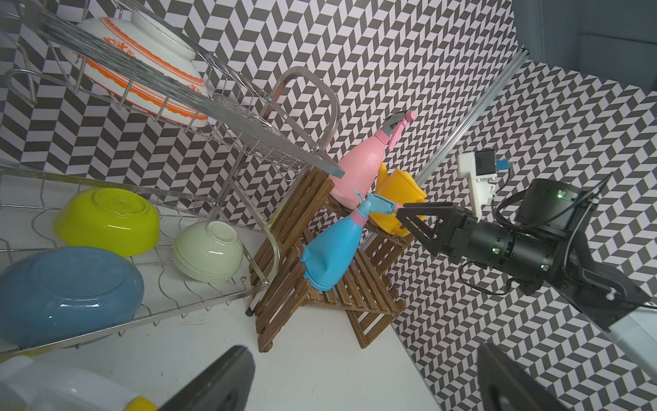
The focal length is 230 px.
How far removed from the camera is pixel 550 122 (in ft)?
2.297

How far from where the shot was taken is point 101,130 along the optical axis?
1.430 ft

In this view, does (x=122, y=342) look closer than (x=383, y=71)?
Yes

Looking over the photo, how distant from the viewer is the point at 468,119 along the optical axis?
2.804ft

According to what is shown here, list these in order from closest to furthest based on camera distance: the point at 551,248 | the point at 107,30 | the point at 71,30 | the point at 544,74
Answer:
1. the point at 71,30
2. the point at 107,30
3. the point at 551,248
4. the point at 544,74

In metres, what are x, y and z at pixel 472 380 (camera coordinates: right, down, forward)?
(0.386, 0.456, 0.669)

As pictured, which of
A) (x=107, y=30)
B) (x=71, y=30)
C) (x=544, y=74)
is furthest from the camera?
(x=544, y=74)

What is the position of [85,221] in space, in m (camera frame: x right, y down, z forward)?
(-0.350, 0.009, 0.315)

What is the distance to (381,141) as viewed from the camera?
16.56 inches

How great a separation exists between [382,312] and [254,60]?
0.574 meters

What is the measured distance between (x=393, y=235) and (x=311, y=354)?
31.1 centimetres

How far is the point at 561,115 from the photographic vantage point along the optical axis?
0.685 meters

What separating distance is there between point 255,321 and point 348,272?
0.219 meters

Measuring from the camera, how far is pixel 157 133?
0.477 meters

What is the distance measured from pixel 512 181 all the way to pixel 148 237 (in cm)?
94.6

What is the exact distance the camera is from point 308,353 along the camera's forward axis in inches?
19.62

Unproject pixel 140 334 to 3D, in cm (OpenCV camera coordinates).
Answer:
(-28.9, 16.4, 33.0)

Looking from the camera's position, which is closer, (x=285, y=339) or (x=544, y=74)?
(x=285, y=339)

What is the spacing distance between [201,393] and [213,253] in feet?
1.278

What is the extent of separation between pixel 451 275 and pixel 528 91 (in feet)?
2.057

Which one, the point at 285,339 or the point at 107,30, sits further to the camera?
the point at 285,339

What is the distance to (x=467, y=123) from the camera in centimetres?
85.7

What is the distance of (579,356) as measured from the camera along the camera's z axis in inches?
21.65
